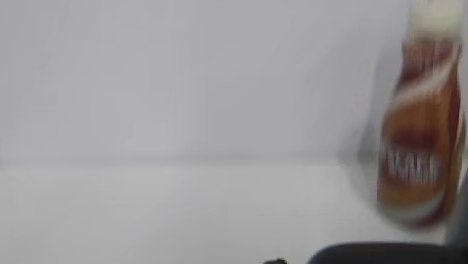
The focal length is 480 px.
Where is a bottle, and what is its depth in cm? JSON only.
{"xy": [423, 128], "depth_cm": 30.9}
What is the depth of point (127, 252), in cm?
33.7
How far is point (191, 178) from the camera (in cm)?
41.9
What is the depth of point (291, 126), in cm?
42.3
